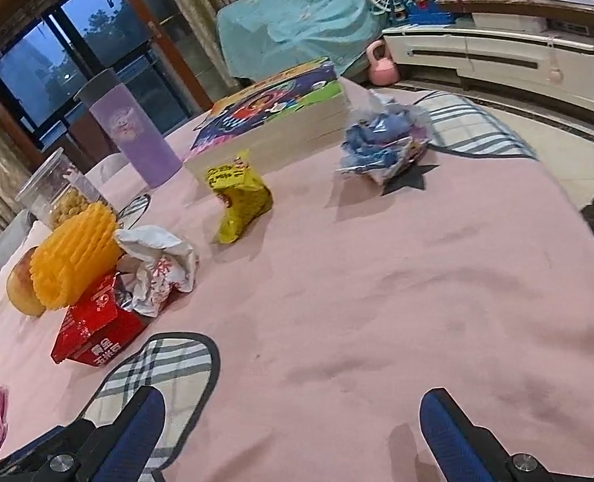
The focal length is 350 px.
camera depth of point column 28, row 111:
112.2in.
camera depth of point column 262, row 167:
13.4in.
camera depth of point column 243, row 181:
10.1in.
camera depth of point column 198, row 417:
6.4in.
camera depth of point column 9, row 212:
76.6in.
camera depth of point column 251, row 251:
10.0in.
